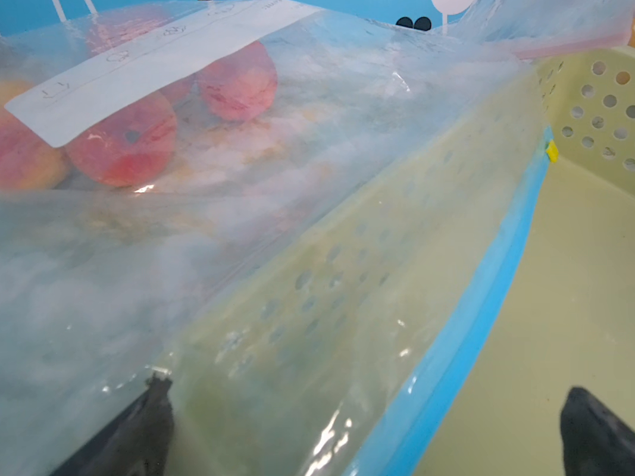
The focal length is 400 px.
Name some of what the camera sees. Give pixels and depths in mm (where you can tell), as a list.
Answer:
- basket (634, 316): 209 mm
- bag (139, 248)

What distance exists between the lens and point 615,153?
0.260 m

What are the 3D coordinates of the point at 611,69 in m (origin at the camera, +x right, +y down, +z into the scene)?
(0.197, -0.105, 0.238)

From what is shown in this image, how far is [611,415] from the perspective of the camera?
0.270ft

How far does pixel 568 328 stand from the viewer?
8.20 inches

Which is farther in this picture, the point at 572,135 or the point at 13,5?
the point at 13,5

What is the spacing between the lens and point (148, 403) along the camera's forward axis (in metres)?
0.097

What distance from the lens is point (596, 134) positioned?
26.4 cm

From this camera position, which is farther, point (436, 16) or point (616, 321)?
point (436, 16)

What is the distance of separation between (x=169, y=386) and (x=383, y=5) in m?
0.416

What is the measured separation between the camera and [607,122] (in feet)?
0.835

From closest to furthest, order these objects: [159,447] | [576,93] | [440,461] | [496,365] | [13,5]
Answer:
1. [159,447]
2. [440,461]
3. [496,365]
4. [576,93]
5. [13,5]

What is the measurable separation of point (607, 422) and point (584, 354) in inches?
5.65

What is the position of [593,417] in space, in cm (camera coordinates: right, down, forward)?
(5.8, 3.5, 8.3)

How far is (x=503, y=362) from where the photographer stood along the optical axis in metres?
0.200

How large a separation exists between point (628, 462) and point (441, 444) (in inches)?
4.68

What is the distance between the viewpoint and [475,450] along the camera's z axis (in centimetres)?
18.0

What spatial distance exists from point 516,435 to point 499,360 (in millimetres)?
32
